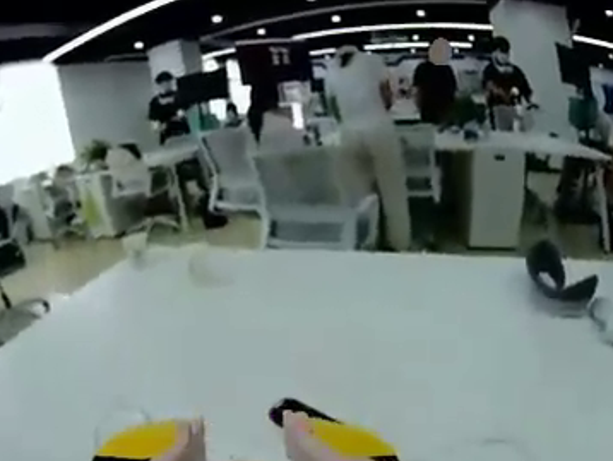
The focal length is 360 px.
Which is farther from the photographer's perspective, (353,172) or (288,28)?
(288,28)

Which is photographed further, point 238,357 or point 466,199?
point 466,199

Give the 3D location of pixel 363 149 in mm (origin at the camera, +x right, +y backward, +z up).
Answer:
(356, -2156, 488)

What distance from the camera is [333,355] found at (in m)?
0.524

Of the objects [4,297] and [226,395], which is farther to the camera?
[4,297]

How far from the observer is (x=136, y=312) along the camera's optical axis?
0.681 meters

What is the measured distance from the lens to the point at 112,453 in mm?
69

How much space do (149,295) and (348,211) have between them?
107.8cm

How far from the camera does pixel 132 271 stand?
875mm

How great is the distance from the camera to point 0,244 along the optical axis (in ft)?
5.381

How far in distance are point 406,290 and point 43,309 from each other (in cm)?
253.8

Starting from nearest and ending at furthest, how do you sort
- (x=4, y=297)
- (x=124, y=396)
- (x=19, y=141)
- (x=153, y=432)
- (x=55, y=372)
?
1. (x=153, y=432)
2. (x=124, y=396)
3. (x=55, y=372)
4. (x=4, y=297)
5. (x=19, y=141)

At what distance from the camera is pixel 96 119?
500.8 cm

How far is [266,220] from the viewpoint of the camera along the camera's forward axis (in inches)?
71.26

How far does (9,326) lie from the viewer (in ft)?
5.835

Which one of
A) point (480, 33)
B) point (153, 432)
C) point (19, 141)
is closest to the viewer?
point (153, 432)

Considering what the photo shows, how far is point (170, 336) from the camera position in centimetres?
59.5

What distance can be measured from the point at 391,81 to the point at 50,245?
4.021m

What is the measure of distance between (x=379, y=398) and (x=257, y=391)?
0.548 ft

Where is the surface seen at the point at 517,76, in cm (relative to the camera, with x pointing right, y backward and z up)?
(223.8, -304.3, 159.2)

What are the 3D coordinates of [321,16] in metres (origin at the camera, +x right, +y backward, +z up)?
(0.403, -5.688, 3.821)

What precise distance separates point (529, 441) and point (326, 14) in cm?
672.7

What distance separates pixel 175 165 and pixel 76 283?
1.699 m
